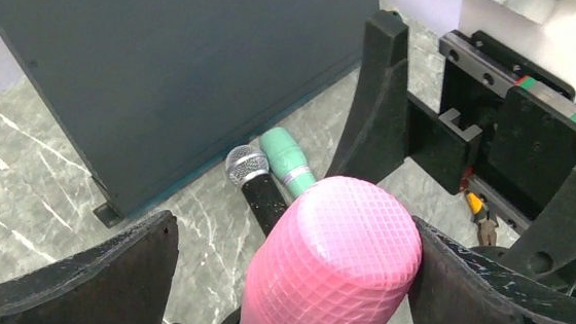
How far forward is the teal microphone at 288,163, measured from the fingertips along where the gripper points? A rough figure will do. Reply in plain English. In the gripper's forward direction, the gap from the tips to the teal microphone at 288,163 measures 264 mm.
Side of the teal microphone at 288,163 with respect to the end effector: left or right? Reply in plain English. For alignment with the teal microphone at 288,163, the direction of travel is left.
